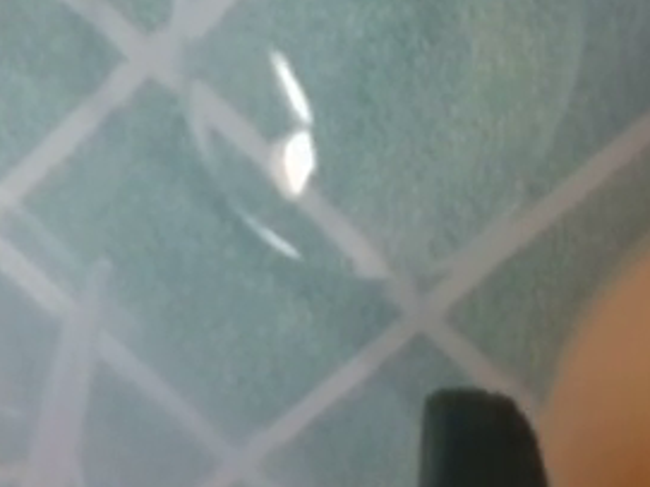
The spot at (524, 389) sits 15.7 centimeters from the camera.
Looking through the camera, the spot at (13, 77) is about 14.3 centimeters away.
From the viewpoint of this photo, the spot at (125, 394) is 15.7 centimeters away.
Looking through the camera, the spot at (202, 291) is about 15.2 centimeters away.
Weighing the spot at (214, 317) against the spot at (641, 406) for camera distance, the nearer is the spot at (641, 406).
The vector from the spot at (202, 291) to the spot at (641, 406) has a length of 5.0 centimeters.
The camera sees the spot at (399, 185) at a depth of 14.8 centimeters.
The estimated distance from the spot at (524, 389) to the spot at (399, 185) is 2.7 centimeters.
